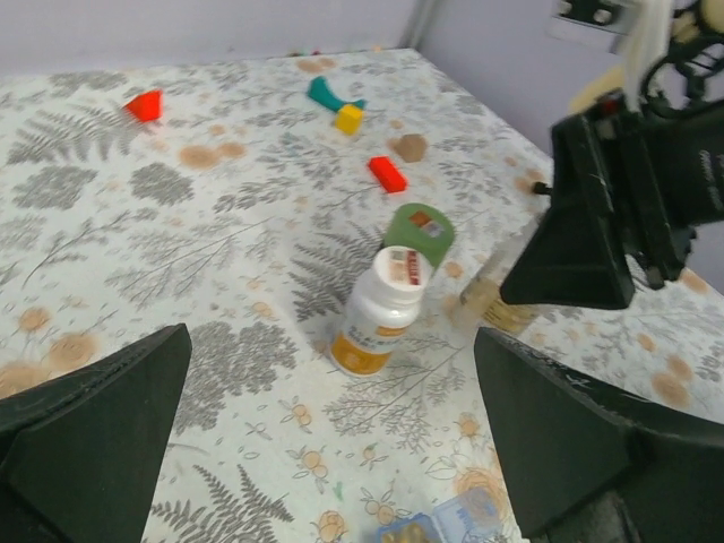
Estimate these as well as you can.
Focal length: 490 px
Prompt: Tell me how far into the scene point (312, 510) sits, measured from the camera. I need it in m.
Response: Its depth is about 0.310 meters.

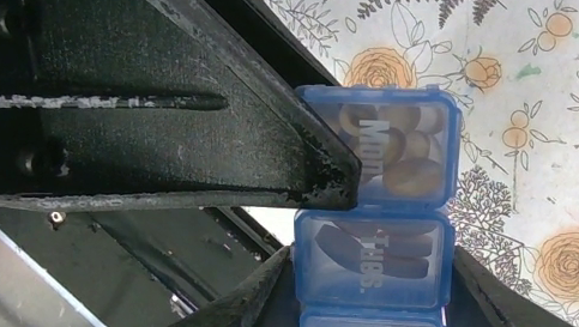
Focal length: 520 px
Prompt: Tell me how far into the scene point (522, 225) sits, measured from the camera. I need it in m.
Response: Its depth is about 0.267 meters.

